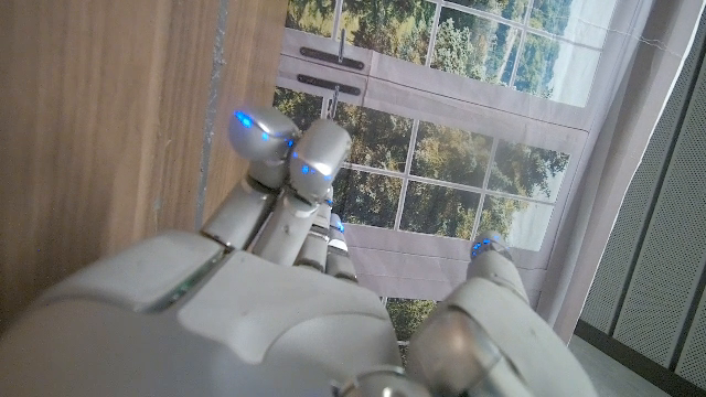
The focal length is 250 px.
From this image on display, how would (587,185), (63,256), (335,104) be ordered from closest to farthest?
(63,256) < (335,104) < (587,185)

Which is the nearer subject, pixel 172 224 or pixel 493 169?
pixel 172 224

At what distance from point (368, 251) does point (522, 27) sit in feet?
1.830

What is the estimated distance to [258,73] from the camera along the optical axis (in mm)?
358

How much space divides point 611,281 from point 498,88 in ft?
3.899

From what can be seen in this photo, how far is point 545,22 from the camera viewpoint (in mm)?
531

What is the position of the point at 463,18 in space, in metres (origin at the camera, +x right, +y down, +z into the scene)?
(0.220, -0.361, 0.509)

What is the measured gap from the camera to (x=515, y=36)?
1.734 feet

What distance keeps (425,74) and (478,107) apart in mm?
139

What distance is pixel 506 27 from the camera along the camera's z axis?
20.59 inches

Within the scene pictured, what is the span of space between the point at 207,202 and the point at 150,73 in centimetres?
13.6

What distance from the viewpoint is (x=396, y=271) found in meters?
0.585

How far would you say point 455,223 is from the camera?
592 mm

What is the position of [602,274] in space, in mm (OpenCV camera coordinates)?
(1168, 293, 1172)

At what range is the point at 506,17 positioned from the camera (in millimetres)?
519

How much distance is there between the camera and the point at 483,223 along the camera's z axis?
60.4cm

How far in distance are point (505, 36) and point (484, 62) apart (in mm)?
64

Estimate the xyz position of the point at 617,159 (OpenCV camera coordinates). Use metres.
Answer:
(0.624, -0.107, 0.592)

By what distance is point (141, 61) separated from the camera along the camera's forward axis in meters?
0.138

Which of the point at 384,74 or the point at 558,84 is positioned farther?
the point at 558,84

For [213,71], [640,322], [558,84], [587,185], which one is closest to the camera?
[213,71]

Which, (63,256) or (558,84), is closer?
(63,256)

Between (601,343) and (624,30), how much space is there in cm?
125.5
